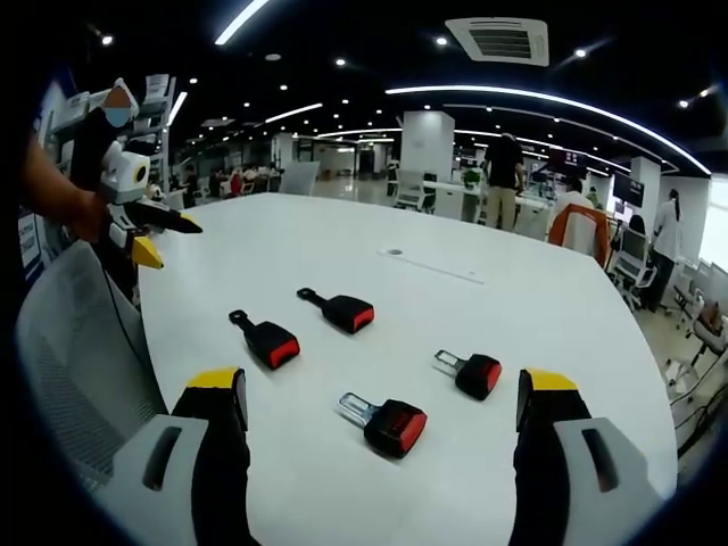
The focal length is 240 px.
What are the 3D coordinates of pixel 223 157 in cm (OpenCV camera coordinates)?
(-426.6, -323.5, 543.2)

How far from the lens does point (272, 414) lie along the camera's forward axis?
0.208 m

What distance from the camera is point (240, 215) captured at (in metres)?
1.104

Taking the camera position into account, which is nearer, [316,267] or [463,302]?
[463,302]

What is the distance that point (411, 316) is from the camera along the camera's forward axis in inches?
15.48

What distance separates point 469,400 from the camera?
23.5cm

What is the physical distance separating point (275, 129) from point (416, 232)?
7171 mm

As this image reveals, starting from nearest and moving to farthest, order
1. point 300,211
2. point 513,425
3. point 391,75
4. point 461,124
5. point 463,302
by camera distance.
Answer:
point 513,425 → point 463,302 → point 300,211 → point 391,75 → point 461,124

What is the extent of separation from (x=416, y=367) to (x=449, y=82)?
16.971 feet

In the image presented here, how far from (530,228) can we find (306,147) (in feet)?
20.215

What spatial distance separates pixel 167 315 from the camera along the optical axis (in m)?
0.328

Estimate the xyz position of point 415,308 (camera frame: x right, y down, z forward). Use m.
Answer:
(0.077, 0.068, 0.416)

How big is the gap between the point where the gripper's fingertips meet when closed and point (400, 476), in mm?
129

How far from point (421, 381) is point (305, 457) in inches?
6.37

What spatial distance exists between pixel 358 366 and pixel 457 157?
670.1 cm

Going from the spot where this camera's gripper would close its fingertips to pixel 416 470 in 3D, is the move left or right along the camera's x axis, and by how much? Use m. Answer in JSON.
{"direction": "right", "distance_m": 0.037}

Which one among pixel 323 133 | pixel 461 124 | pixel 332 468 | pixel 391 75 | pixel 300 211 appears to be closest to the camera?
pixel 332 468

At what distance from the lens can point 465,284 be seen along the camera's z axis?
50.6cm

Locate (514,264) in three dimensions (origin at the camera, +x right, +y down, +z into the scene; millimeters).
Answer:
(433, -17, 642)

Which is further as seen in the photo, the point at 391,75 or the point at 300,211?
the point at 391,75

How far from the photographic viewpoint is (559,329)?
0.347 metres

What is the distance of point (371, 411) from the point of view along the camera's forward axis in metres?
0.220

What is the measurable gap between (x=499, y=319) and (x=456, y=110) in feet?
20.366

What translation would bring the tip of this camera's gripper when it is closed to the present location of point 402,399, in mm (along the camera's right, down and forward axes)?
(30, 84, 116)

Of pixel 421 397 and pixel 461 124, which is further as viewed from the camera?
pixel 461 124

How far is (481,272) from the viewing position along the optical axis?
0.573 meters

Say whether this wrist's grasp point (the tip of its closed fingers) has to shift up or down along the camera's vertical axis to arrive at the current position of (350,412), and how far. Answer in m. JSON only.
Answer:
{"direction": "down", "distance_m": 0.089}
